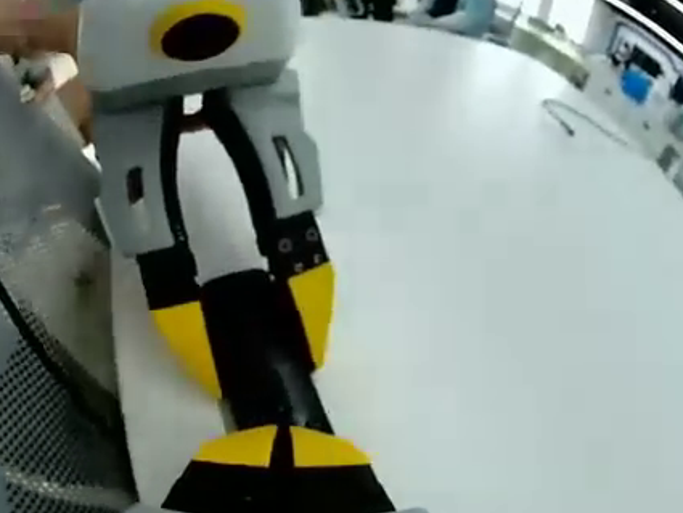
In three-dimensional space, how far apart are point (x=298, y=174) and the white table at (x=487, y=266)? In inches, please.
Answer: 6.0 in
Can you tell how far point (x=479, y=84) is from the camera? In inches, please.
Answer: 18.7 in
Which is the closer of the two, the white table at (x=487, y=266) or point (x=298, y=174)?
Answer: Point (x=298, y=174)
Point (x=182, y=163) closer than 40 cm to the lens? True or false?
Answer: True
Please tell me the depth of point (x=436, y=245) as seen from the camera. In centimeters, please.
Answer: 22.2 cm
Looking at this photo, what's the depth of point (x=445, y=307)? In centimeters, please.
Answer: 19.2 cm
